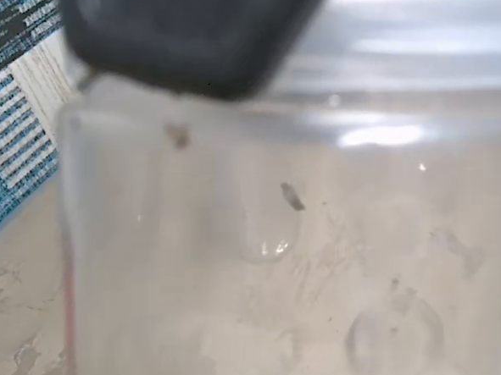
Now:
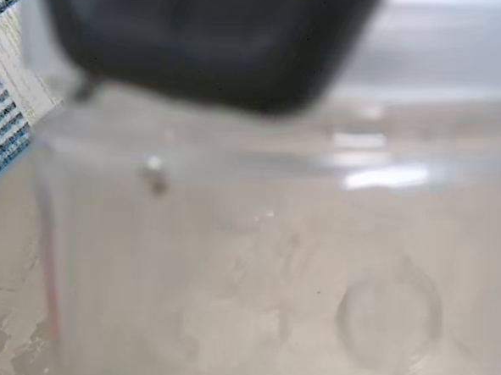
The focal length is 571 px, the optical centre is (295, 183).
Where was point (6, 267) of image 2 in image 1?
[37, 288]
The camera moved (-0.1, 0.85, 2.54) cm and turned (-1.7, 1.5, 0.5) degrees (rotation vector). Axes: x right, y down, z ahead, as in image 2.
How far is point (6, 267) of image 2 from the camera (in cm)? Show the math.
Same point in image 1: (37, 288)
Lens distortion: small, but non-square pixels can throw off triangulation
Depth by eye ≈ 44.5 cm
